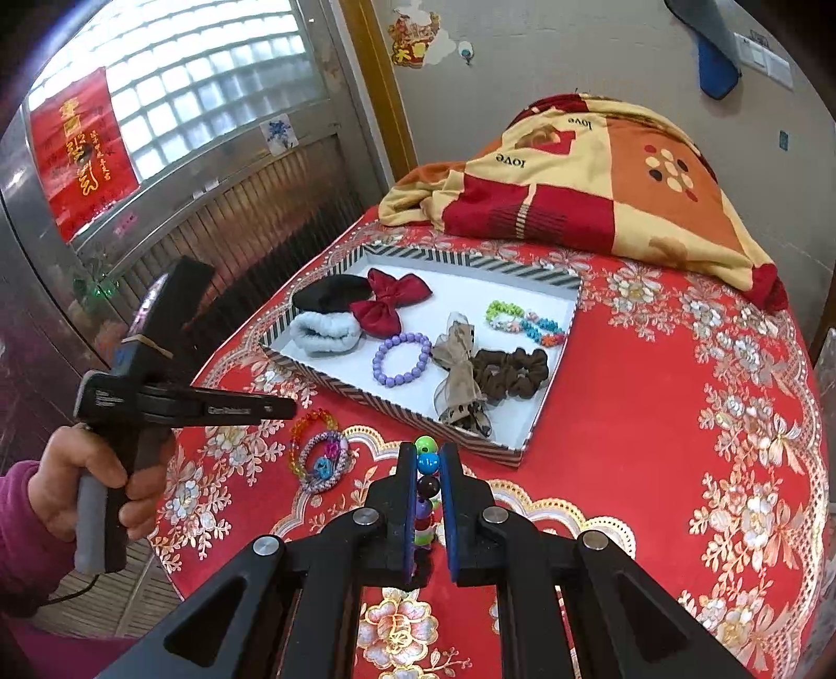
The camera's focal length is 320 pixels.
[request] Do you know how wide the white fluffy scrunchie at pixel (320, 333) is in millimeters?
[reply] 43 millimetres
[request] Hey, which is nearer the camera, the white fluffy scrunchie at pixel (320, 333) or the tray at pixel (463, 281)?
[reply] the white fluffy scrunchie
[request] Between the brown scrunchie at pixel (500, 373) and the blanket at pixel (590, 173), which is further from where the shot was taken?
[reply] the blanket
